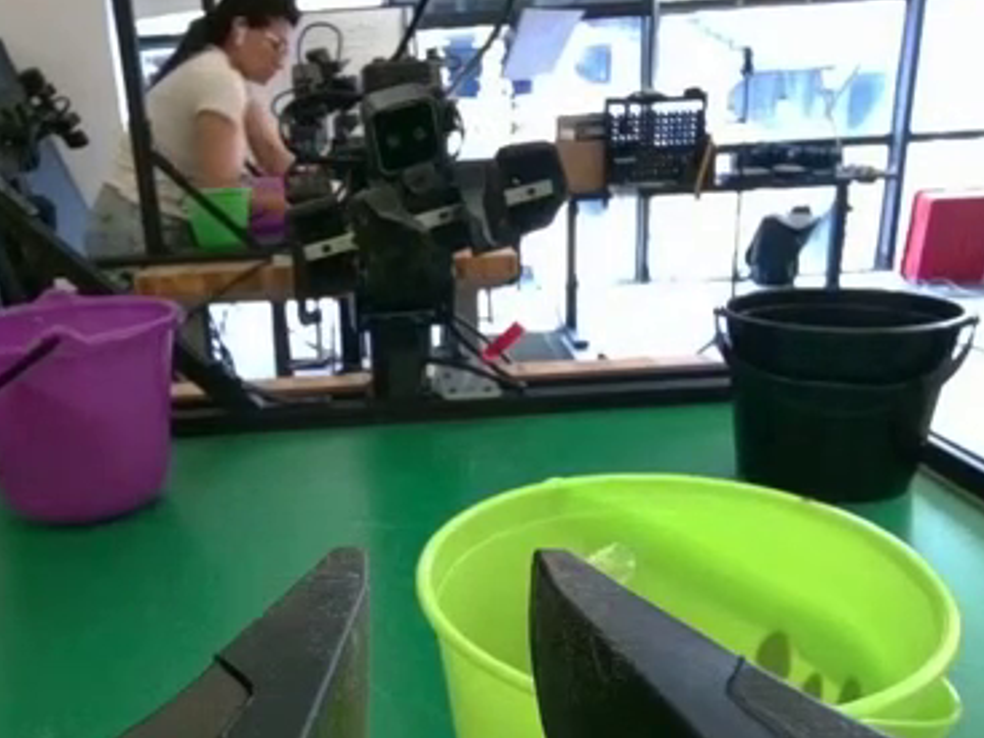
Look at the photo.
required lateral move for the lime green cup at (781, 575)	right
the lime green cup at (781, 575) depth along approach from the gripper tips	171 mm
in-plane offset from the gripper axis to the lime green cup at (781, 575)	126 mm right, 90 mm down
